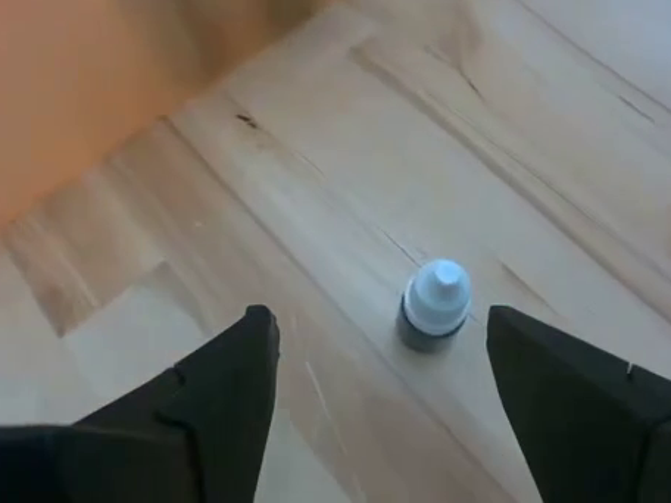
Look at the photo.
Q: Estimate the camera's range to the white-capped bottle. Answer in centimetres. Round it.
A: 12
Q: Align with the white-capped bottle: left or right?
A: right
